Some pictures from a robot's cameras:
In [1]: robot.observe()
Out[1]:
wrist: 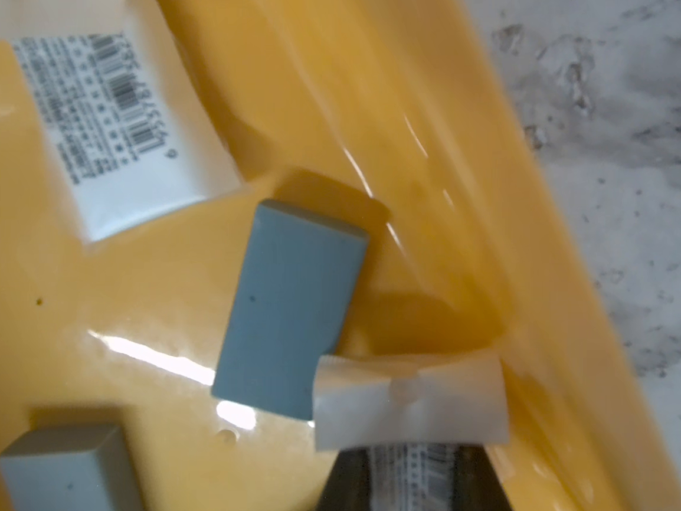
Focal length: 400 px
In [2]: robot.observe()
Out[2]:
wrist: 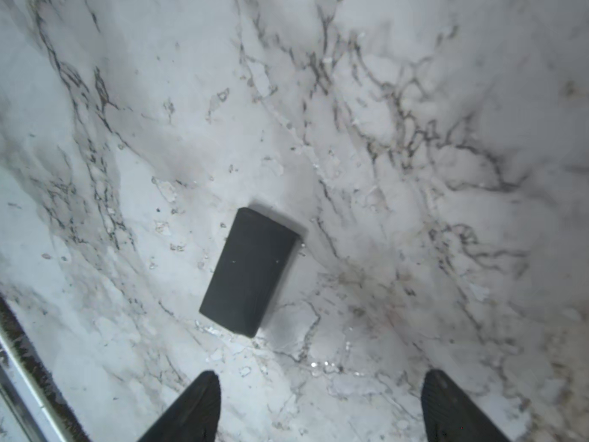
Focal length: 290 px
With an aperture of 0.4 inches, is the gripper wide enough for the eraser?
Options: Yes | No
No
